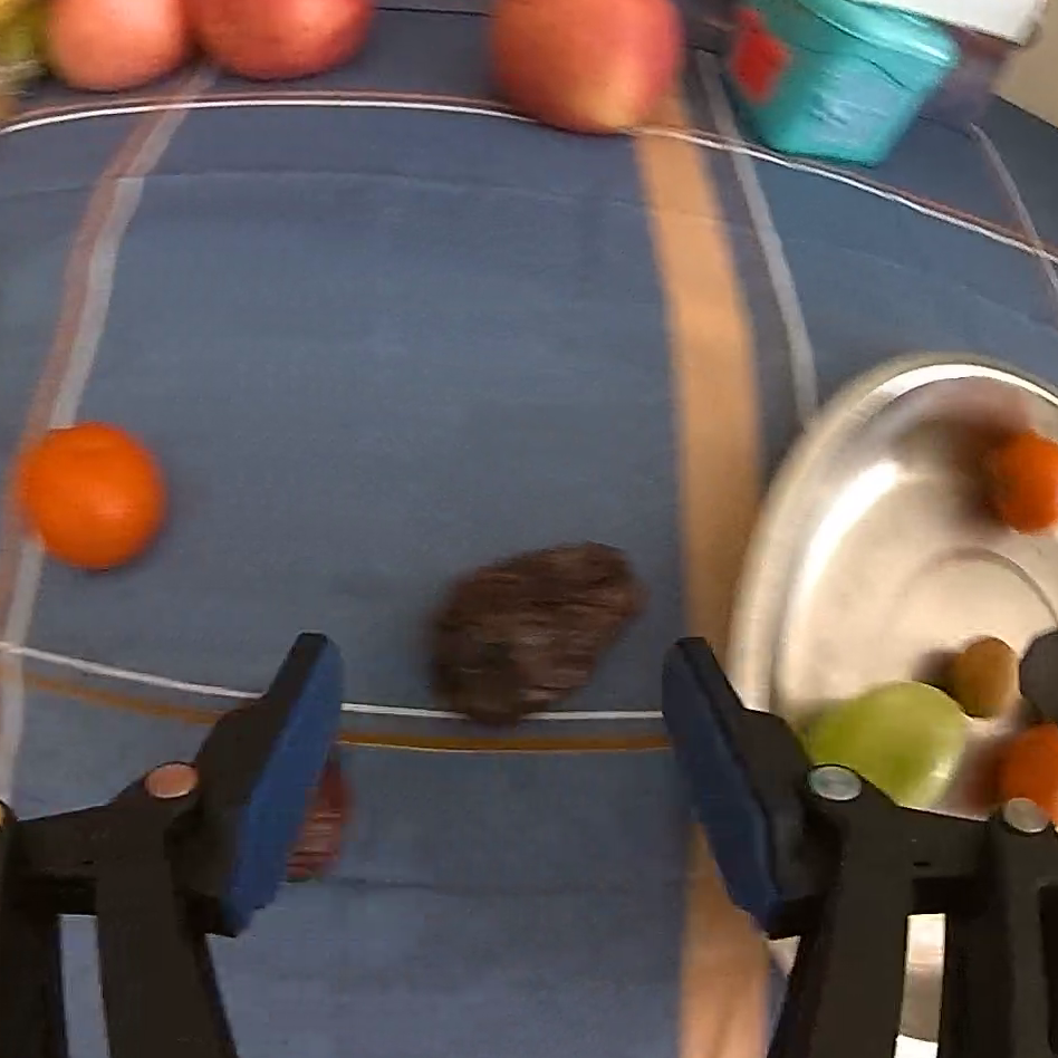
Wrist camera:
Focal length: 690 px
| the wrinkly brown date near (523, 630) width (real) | 3.5 centimetres |
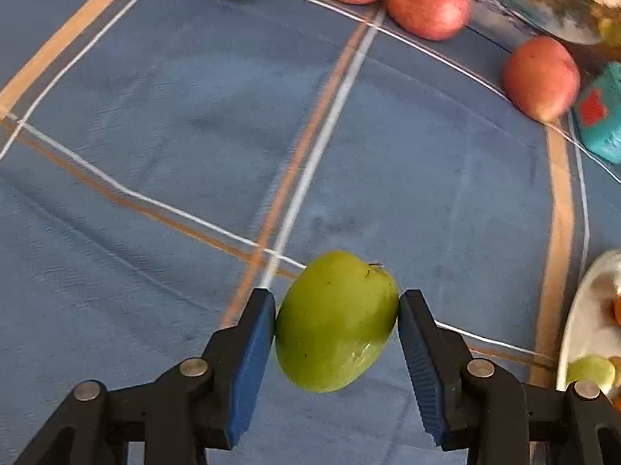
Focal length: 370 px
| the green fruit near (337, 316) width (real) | 3.4 centimetres |
